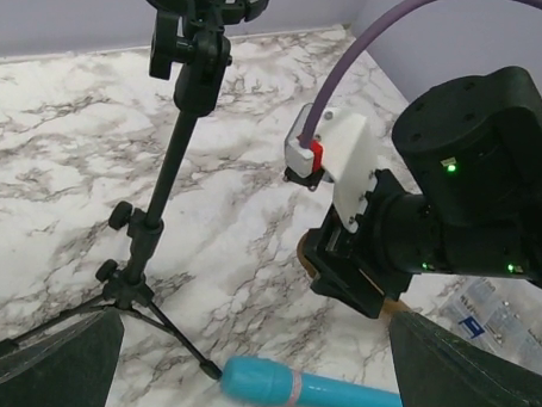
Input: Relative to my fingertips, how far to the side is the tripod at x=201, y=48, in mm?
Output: Left by 28mm
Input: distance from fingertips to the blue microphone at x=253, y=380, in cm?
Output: 29cm
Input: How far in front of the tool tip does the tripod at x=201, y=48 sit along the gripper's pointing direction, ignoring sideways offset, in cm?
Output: 13cm
